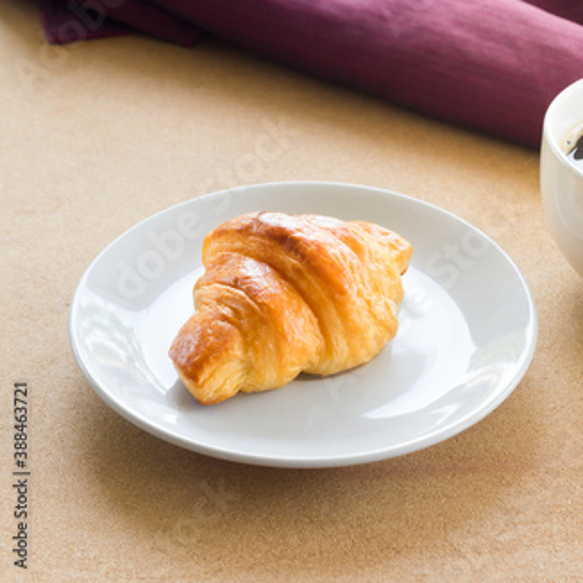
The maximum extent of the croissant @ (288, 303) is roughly 98mm.
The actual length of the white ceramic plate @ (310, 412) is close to 178mm.
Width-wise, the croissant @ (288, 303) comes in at 66mm.
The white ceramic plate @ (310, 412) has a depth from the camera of 555mm.
